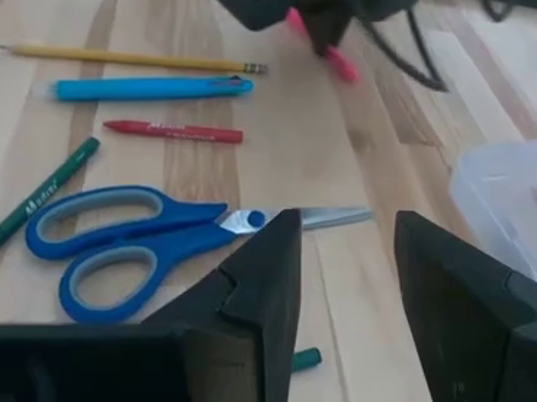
the green crayon at [42, 195] side relative to gripper (left/right) - Left
forward TCP travel left to the yellow pencil at [129, 60] - 253 mm
gripper lateral delta to the blue pen at [153, 90] - 116 mm left
the yellow pencil at [129, 60] lateral side vs the fingertips - Left
required lateral move for the red crayon at [173, 132] - Left
